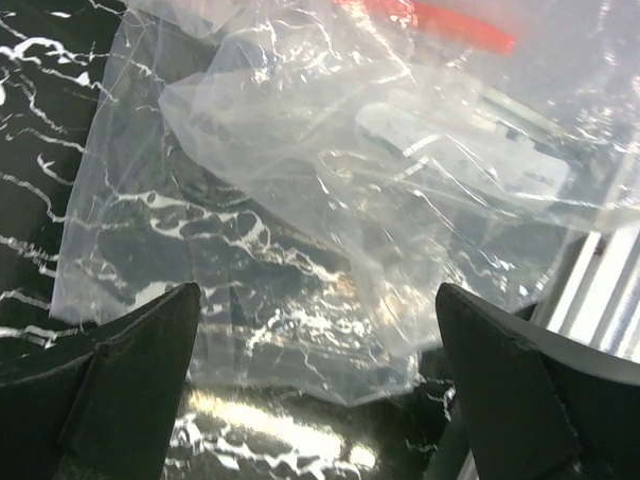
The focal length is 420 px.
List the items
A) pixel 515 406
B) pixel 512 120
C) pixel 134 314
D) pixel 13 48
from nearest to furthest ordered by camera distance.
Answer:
pixel 515 406 < pixel 134 314 < pixel 13 48 < pixel 512 120

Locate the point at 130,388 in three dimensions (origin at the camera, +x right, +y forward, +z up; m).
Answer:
(-0.045, 0.097, -0.035)

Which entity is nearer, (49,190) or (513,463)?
(513,463)

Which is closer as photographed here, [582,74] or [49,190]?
[49,190]

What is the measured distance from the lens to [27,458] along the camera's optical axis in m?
0.07

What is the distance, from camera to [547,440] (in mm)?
79

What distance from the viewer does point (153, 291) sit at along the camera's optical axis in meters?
0.27

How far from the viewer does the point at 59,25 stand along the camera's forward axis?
251 mm

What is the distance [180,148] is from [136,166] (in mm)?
30

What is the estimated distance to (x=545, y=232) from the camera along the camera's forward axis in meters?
0.31

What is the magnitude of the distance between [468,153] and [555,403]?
235 millimetres

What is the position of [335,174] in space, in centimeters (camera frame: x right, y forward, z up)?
(1.0, 27.3, 4.3)

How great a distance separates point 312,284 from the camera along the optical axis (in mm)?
283

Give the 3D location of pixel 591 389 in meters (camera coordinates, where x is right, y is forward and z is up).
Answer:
(0.044, 0.066, -0.024)

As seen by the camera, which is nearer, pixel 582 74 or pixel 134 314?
pixel 134 314

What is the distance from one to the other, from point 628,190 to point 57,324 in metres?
0.42

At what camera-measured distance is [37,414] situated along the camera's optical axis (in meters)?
0.07

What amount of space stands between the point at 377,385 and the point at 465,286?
95 millimetres

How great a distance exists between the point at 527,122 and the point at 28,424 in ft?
1.07

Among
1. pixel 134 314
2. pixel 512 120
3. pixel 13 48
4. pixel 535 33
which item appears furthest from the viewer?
pixel 512 120

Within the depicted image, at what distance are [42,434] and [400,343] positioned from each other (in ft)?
0.83

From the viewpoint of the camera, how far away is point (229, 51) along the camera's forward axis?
0.26 meters

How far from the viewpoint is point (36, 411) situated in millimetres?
65
